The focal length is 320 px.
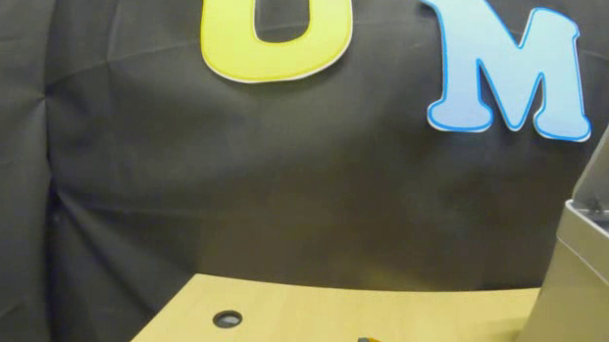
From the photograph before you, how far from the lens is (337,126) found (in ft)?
1.833

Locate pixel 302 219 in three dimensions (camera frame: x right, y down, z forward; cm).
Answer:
(-0.4, 10.9, 60.8)

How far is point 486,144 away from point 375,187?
233mm

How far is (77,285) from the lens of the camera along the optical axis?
740 millimetres

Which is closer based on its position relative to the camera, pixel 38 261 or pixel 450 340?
pixel 450 340

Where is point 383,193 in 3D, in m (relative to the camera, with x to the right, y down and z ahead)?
(0.148, 0.045, 0.570)

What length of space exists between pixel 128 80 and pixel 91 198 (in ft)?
1.171

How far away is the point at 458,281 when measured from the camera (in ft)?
1.912

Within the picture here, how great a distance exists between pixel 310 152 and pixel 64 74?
0.704 m

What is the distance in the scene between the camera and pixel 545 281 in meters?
0.324

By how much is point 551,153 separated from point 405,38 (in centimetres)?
37.5

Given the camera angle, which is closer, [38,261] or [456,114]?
[456,114]

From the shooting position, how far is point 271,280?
654mm

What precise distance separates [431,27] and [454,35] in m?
0.046

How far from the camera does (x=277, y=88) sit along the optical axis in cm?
55.9

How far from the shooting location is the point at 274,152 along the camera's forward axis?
1.922 feet

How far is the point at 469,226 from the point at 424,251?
0.109m

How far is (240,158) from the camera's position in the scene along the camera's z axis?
1.957 feet

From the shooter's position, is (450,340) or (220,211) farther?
(220,211)

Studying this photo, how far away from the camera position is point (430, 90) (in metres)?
0.513

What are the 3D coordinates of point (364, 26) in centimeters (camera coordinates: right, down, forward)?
(10.9, -30.4, 51.5)
